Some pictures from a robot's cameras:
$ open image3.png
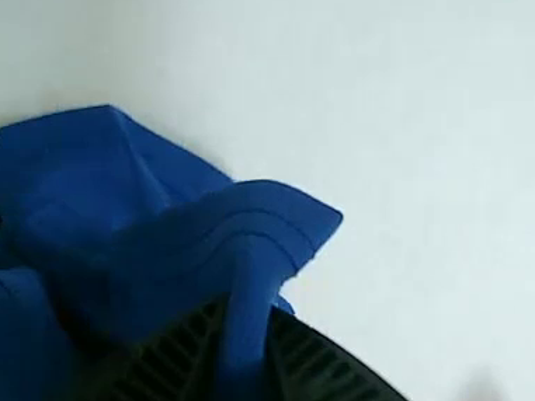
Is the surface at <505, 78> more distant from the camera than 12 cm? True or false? True
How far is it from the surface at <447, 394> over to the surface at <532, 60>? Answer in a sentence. Measured in 3D, the distance from the surface at <447, 394> to the surface at <532, 60> is 15.4 cm.
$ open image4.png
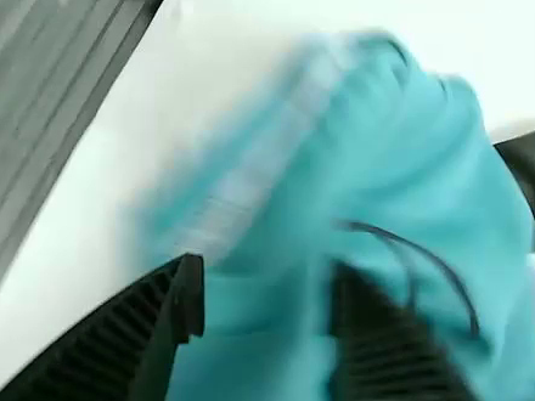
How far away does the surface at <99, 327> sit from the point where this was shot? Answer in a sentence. Seen from the camera, the surface at <99, 327> lies at a depth of 10.2 cm.
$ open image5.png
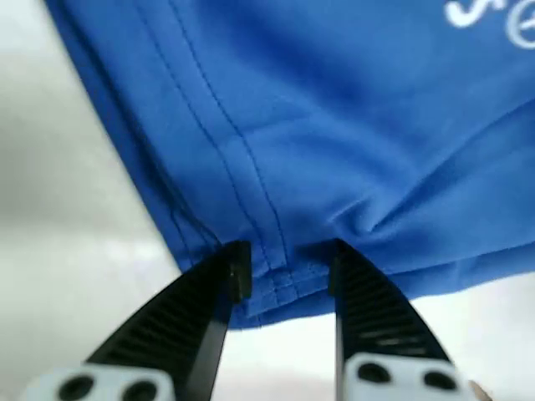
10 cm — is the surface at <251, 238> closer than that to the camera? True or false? False
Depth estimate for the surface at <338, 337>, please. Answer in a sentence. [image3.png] Looking through the camera, the surface at <338, 337> is about 26.8 cm away.
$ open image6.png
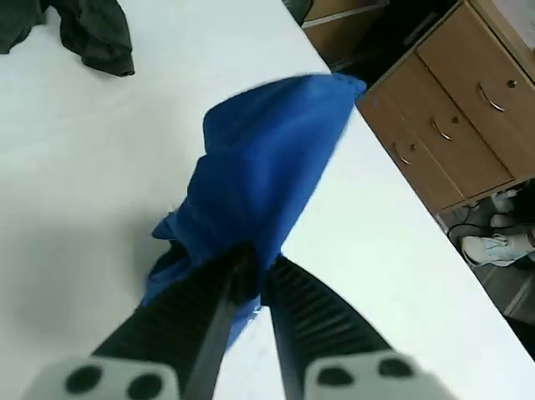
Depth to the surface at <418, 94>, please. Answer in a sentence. The depth of the surface at <418, 94> is 137.4 cm.
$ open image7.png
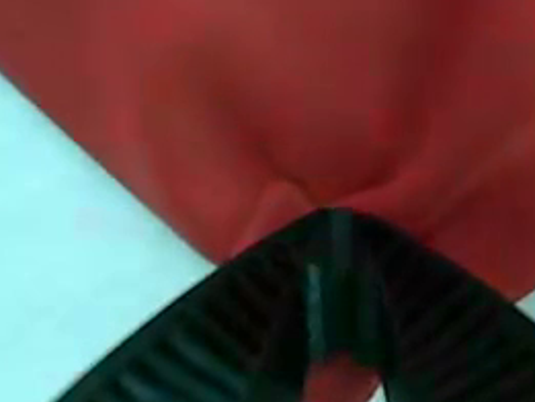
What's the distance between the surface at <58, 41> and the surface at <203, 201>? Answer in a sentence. The 3D distance between the surface at <58, 41> and the surface at <203, 201> comes to 3.1 cm.
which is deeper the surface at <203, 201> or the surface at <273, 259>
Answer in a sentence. Comparing the surface at <273, 259> and the surface at <203, 201>, the more distant object is the surface at <203, 201>.
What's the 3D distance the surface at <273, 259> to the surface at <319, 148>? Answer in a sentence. The vector from the surface at <273, 259> to the surface at <319, 148> has a length of 2.2 cm.
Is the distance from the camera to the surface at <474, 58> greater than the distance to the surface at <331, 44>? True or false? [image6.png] False
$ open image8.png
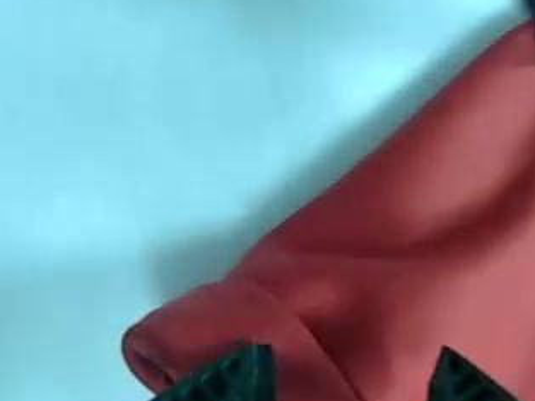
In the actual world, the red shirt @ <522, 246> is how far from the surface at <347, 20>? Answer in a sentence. The segment joining the red shirt @ <522, 246> and the surface at <347, 20> has a length of 6.3 cm.
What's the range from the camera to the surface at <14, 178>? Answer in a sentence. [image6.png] Measured from the camera, the surface at <14, 178> is 32.7 cm away.
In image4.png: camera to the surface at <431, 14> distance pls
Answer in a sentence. The distance between the lens and the surface at <431, 14> is 34.0 cm.
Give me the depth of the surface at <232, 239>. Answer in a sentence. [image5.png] Seen from the camera, the surface at <232, 239> lies at a depth of 12.7 cm.
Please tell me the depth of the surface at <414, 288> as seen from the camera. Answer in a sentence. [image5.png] The distance between the lens and the surface at <414, 288> is 14.3 cm.
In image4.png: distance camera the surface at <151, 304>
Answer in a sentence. The distance from the camera to the surface at <151, 304> is 11.3 cm.
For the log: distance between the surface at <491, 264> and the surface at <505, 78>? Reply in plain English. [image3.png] Straight-line distance, the surface at <491, 264> to the surface at <505, 78>: 8.3 cm.
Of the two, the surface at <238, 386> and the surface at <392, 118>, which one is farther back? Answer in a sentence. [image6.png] Comparing the surface at <392, 118> and the surface at <238, 386>, the more distant object is the surface at <392, 118>.
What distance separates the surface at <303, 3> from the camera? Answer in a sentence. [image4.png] In camera coordinates, the surface at <303, 3> has a depth of 37.3 cm.
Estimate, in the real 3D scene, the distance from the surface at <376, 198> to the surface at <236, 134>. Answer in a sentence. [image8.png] The estimated distance from the surface at <236, 134> to the surface at <376, 198> is 3.3 cm.
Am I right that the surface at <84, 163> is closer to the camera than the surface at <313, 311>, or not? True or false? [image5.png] True
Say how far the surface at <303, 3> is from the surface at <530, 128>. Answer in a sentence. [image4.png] The vector from the surface at <303, 3> to the surface at <530, 128> has a length of 16.6 cm.
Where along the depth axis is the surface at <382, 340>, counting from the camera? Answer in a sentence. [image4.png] The z-distance from the camera to the surface at <382, 340> is 10.1 cm.
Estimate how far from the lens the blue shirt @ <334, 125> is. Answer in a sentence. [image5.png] Judging by eye, the blue shirt @ <334, 125> is 11.1 cm from the camera.
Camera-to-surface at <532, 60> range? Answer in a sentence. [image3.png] From where the picture was taken, the surface at <532, 60> is about 28.7 cm away.
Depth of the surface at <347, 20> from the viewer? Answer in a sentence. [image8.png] The surface at <347, 20> has a depth from the camera of 17.2 cm.
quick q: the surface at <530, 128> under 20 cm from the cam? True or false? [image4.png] False
